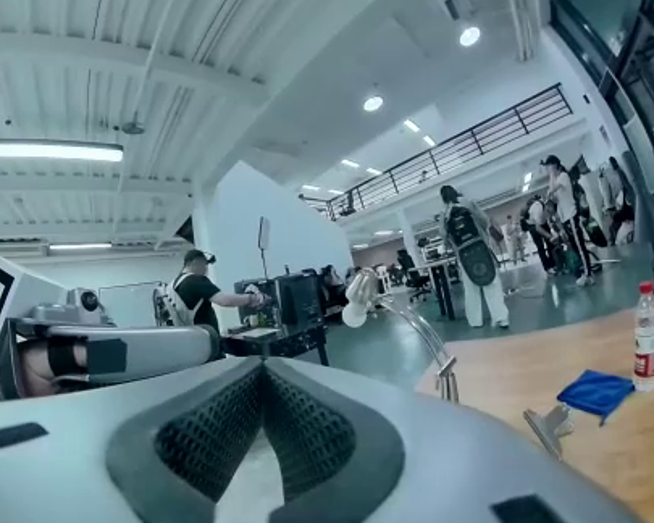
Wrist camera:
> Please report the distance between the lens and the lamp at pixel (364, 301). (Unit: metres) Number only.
0.465
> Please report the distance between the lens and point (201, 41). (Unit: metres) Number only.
1.137
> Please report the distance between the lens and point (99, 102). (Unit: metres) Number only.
1.166
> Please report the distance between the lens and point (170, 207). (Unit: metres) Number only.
3.570
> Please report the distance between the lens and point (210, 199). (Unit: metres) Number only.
2.832
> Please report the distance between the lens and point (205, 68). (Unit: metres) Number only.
1.346
